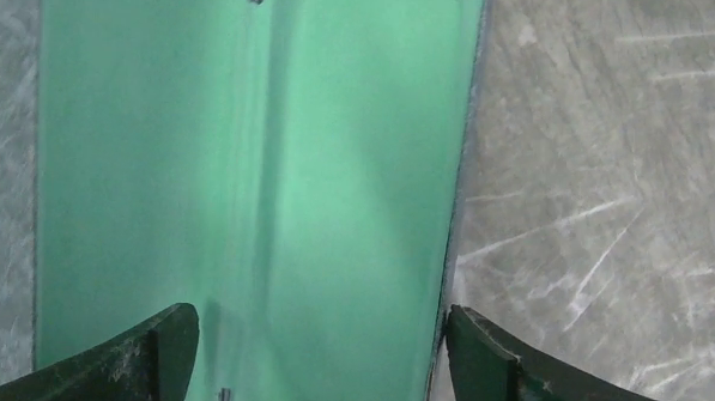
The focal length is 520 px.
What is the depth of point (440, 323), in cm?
15.7
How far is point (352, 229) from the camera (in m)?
0.16
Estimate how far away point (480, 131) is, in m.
0.20
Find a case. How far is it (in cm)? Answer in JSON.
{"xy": [255, 95], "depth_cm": 15.9}
